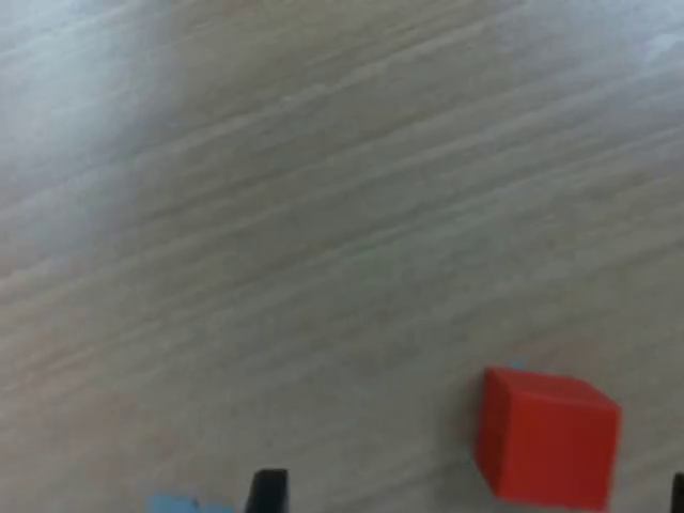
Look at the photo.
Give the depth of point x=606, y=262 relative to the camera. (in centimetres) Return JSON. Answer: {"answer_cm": 17.5}
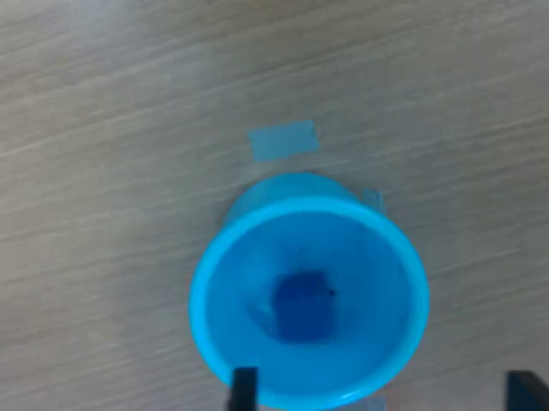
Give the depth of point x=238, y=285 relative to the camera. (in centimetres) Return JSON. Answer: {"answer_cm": 28.4}
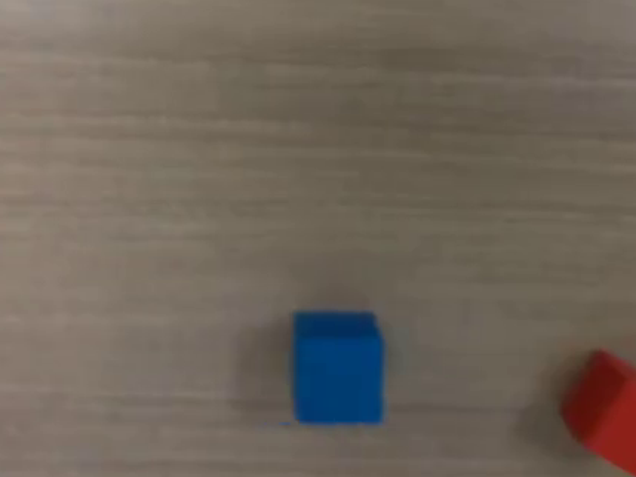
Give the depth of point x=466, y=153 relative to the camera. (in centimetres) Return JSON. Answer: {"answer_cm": 27.2}
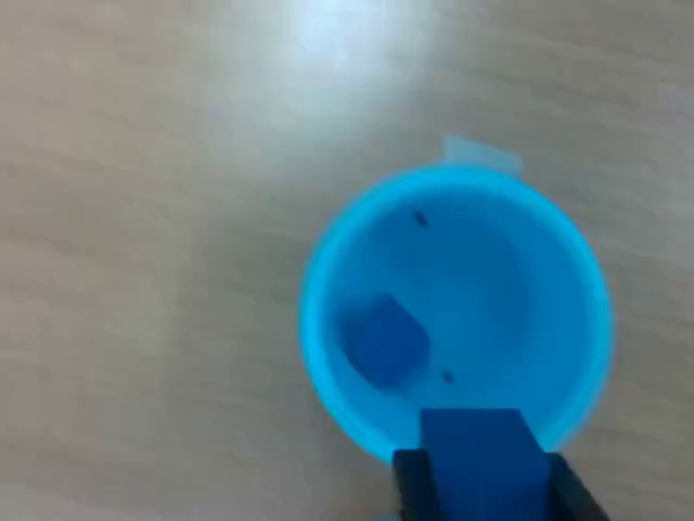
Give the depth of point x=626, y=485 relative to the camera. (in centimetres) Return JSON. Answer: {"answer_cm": 29.3}
